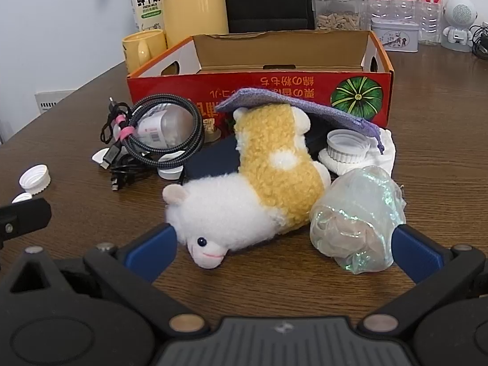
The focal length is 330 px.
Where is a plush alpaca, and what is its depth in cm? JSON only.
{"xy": [217, 215], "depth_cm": 21.3}
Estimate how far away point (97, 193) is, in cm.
30.1
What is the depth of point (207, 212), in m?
0.213
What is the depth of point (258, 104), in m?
0.271
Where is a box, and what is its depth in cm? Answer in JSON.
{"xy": [357, 79], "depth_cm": 34.9}
